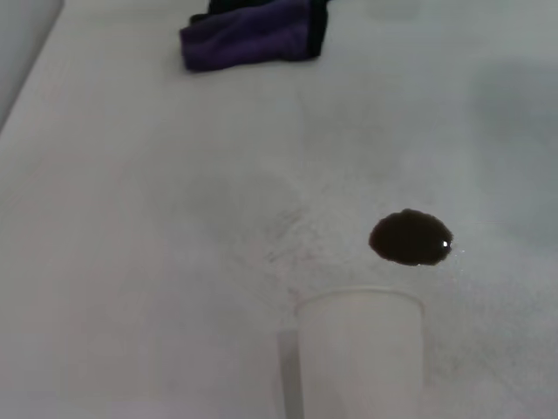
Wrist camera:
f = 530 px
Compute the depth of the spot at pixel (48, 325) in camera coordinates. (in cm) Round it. 37 cm or so.
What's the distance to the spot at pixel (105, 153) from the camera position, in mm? It's about 463 mm away.
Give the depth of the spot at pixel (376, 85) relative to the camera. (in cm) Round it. 46 cm.
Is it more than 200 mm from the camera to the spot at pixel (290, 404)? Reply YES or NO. YES.
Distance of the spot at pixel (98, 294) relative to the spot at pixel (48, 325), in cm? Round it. I get 4 cm.
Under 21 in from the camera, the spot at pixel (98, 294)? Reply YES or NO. YES.
